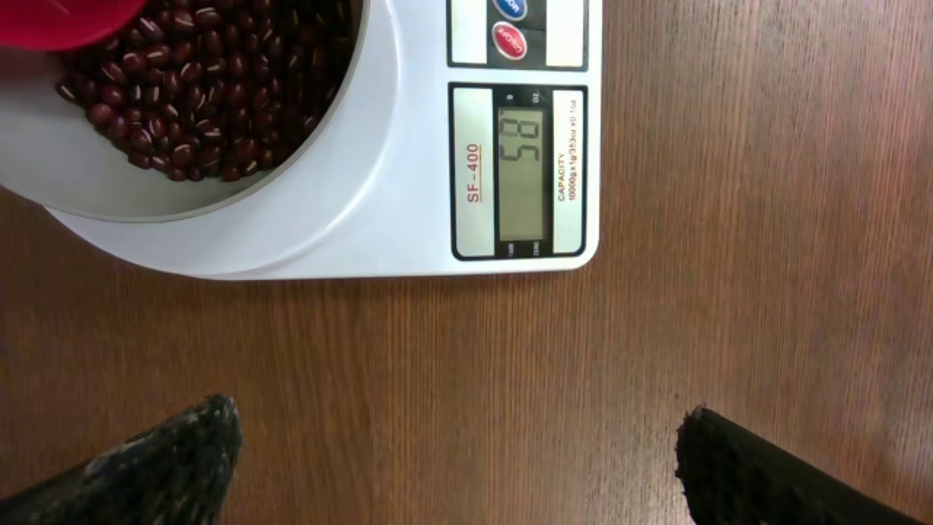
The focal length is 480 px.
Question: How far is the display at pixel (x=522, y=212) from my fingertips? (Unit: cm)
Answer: Around 11 centimeters.

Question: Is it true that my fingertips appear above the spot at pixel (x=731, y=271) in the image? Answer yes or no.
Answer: No.

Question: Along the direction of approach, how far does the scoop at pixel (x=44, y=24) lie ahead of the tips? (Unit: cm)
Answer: Around 7 centimeters.

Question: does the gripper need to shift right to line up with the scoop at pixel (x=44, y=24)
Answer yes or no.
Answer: No.

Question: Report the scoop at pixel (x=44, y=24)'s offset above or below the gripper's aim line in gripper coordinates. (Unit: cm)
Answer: 7 centimeters up.

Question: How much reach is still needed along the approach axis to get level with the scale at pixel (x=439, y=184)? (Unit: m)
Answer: Around 0.11 meters.

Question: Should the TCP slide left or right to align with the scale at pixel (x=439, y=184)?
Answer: Left.

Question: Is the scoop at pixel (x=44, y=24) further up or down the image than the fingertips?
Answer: Up.

